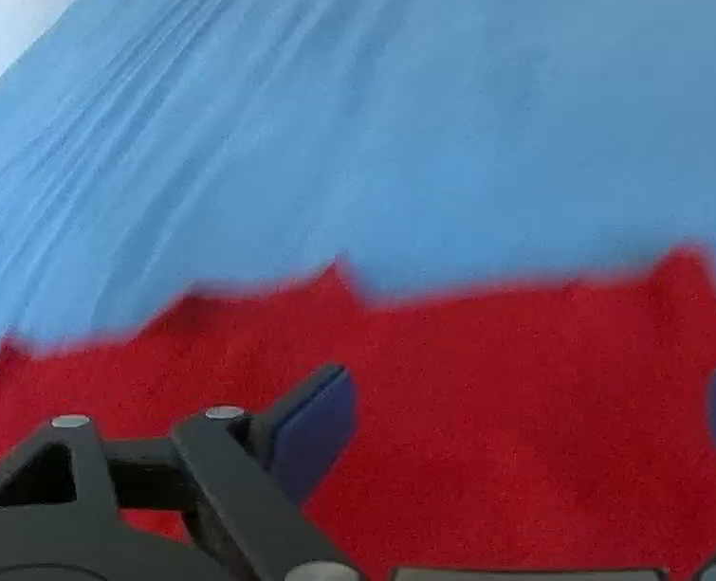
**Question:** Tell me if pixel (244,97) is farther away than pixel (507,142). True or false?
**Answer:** true

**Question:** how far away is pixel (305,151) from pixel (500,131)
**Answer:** around 10 centimetres

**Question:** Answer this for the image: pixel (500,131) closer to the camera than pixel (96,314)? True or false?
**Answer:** true

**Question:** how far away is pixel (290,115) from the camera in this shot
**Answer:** around 38 centimetres

